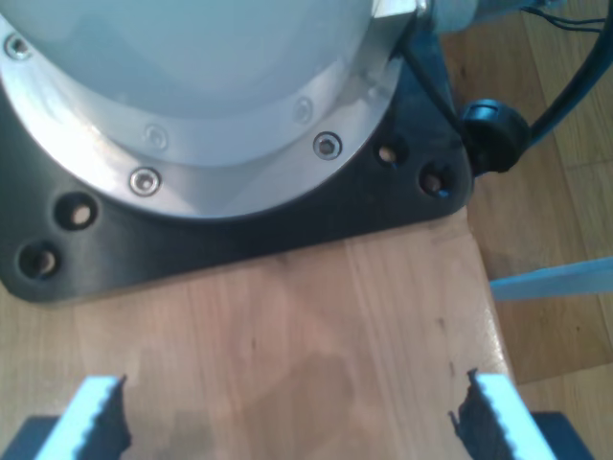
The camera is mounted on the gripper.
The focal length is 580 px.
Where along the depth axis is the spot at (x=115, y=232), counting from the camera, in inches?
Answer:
6.9 in
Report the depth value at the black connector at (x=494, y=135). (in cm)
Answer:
18.9 cm
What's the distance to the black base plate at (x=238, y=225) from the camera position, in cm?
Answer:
17.0 cm
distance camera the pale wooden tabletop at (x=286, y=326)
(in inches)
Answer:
7.2 in
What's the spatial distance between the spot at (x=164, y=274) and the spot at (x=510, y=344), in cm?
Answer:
89.5 cm
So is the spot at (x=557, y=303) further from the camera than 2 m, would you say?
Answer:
no
